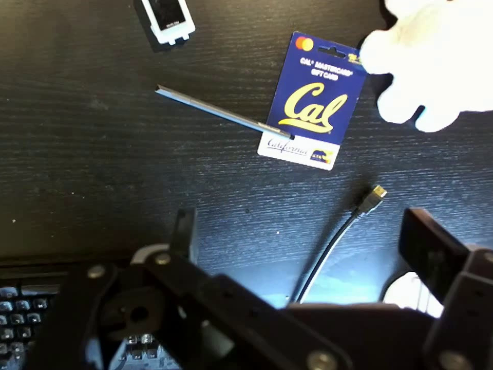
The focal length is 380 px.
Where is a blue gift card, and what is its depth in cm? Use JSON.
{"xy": [323, 73], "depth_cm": 40.0}
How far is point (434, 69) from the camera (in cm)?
34.8
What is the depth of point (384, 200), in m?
0.477
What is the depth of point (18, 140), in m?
0.394
